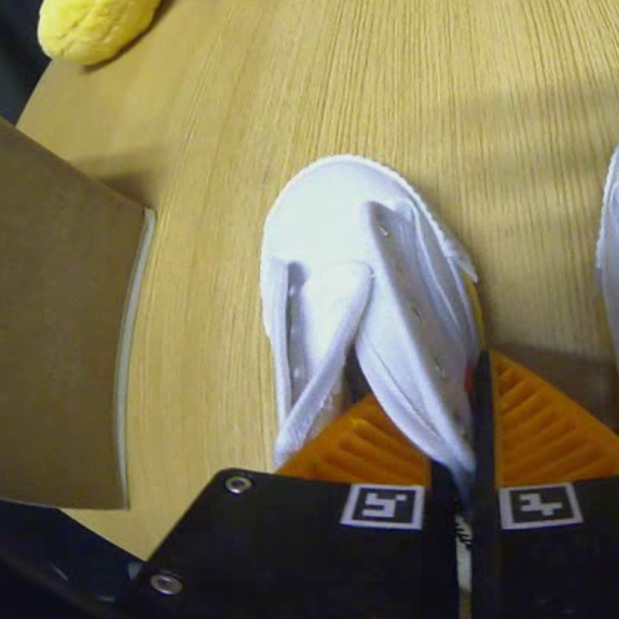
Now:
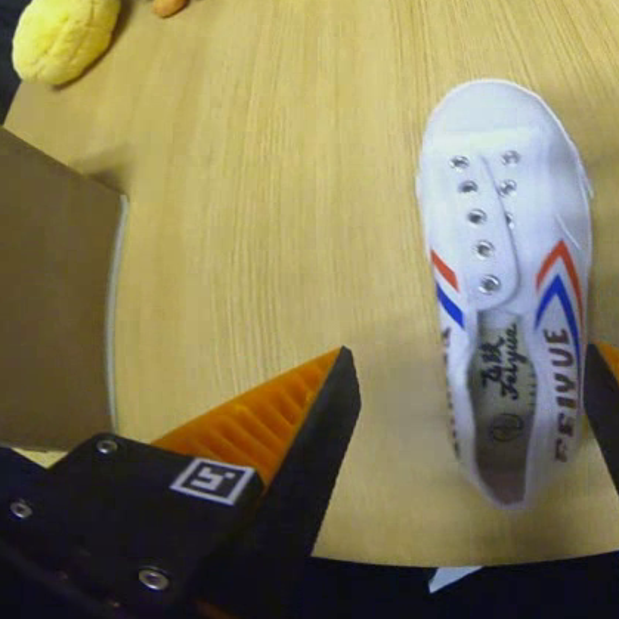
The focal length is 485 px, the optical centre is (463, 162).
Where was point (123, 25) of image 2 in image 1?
[169, 1]
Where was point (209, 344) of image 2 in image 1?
[252, 429]
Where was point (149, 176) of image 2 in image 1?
[186, 188]
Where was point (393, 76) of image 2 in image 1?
[534, 84]
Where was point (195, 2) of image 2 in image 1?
out of view
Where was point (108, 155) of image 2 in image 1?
[135, 157]
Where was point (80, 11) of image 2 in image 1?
out of view
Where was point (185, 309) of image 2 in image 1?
[220, 377]
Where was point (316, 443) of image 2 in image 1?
on the gripper
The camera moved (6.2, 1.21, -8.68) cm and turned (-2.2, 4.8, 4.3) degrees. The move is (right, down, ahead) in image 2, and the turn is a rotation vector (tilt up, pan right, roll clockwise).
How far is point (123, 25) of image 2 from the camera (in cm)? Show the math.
In image 1: (169, 1)
Lens distortion: too large to triangulate
Depth by eye ≈ 49.5 cm
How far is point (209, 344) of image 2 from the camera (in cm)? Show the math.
In image 1: (252, 429)
Lens distortion: too large to triangulate
Depth by eye ≈ 27.2 cm
